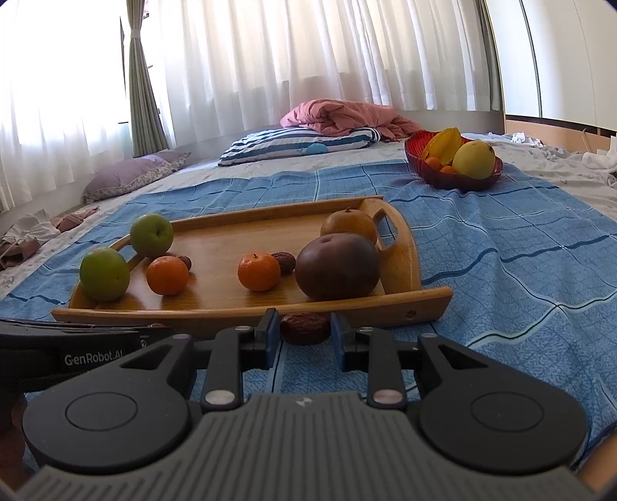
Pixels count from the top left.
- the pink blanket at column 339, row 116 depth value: 112.2 cm
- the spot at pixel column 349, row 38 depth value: 138.8 cm
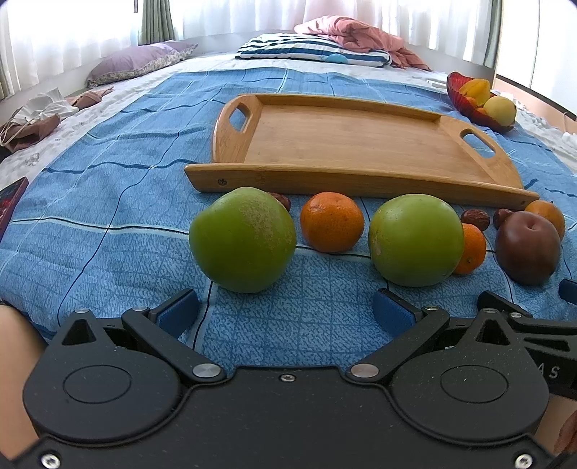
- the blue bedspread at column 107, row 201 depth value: 20.9 cm
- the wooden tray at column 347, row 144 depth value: 29.3 cm
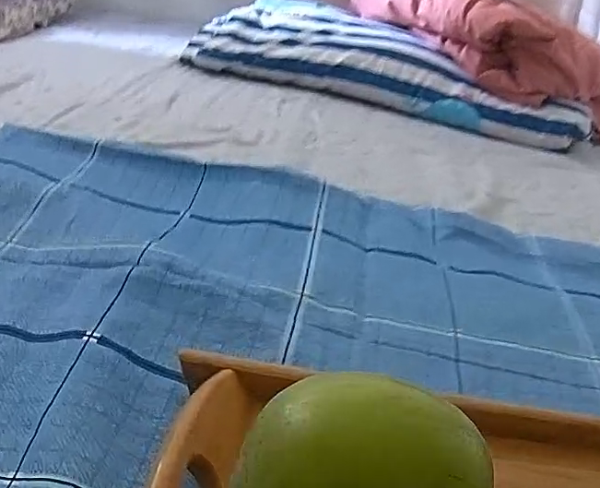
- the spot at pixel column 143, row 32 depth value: 140.3 cm
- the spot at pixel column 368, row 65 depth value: 110.1 cm
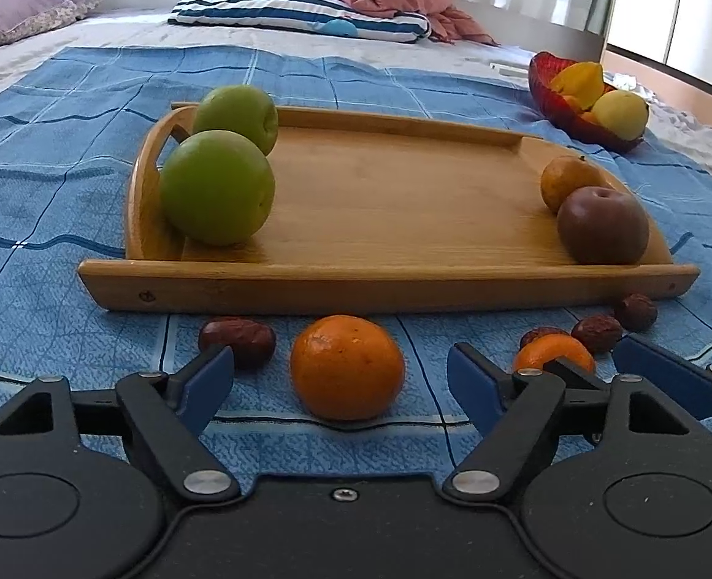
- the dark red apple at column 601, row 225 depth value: 25.4 cm
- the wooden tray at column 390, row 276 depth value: 20.6 cm
